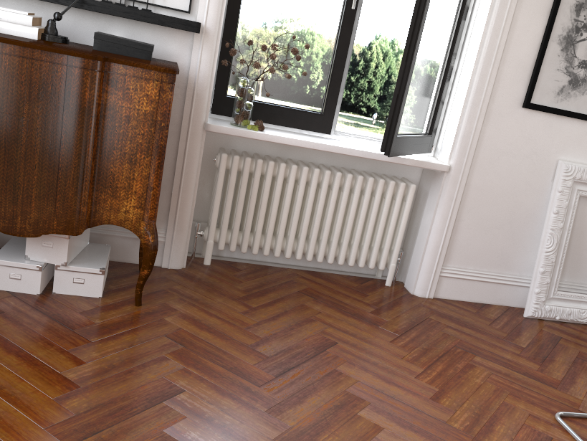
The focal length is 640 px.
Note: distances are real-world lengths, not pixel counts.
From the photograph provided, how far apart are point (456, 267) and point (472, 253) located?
0.14 m

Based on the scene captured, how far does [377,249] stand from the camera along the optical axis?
4.25m

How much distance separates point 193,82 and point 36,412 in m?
2.00

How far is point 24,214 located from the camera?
296 cm

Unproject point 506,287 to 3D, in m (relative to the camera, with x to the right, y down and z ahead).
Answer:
(1.48, 0.47, 4.38)

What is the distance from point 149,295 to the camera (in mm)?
3424

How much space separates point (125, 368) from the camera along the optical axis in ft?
8.74

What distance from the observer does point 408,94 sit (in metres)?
3.65

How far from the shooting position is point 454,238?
4.20 metres

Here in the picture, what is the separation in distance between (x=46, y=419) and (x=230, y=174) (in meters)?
2.03

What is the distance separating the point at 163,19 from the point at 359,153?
1349 millimetres

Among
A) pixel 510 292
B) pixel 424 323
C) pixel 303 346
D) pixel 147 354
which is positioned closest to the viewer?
pixel 147 354

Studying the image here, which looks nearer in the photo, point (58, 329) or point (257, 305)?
point (58, 329)

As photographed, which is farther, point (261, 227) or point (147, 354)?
point (261, 227)

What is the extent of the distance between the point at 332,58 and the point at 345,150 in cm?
60

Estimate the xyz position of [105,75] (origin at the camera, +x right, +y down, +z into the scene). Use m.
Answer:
(-0.85, -0.65, 2.90)

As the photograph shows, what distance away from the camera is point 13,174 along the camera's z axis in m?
2.90

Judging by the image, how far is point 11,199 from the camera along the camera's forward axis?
2926mm

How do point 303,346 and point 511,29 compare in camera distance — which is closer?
point 303,346

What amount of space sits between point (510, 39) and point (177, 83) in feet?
6.58

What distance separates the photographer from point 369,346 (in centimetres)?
334

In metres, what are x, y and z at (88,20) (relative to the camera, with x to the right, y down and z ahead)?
(-1.08, -1.05, 3.42)

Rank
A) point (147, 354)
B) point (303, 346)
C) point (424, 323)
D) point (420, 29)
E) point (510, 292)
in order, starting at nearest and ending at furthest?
point (147, 354)
point (303, 346)
point (420, 29)
point (424, 323)
point (510, 292)
